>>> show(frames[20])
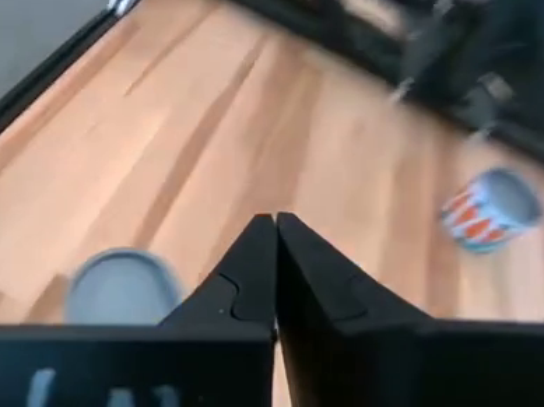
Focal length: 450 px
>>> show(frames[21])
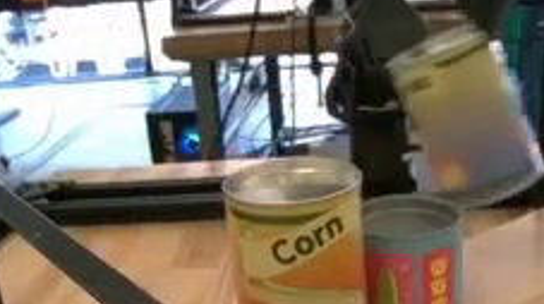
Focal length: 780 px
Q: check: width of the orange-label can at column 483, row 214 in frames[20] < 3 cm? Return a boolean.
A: False
